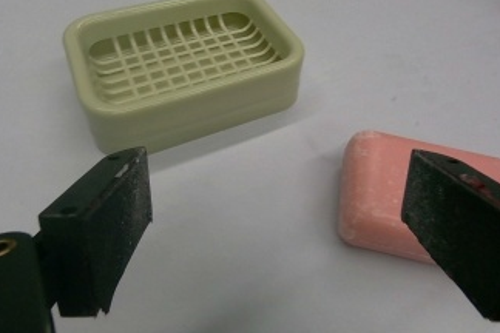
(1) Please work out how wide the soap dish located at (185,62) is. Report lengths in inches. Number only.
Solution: 4.7
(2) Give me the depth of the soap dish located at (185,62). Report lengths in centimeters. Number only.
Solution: 19.5
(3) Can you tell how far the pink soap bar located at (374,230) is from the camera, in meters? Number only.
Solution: 0.133
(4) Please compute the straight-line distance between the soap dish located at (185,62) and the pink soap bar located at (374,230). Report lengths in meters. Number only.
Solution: 0.134
